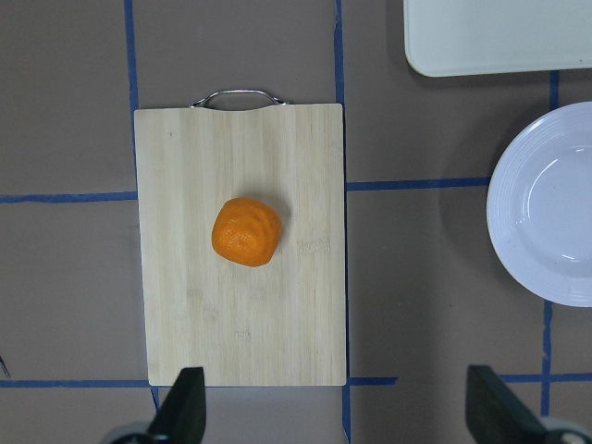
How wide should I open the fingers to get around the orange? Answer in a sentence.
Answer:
Measured across, the orange comes to 68 millimetres.
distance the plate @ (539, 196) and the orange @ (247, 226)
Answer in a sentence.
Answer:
Taking depth into account, the plate @ (539, 196) and the orange @ (247, 226) are 332 millimetres apart.
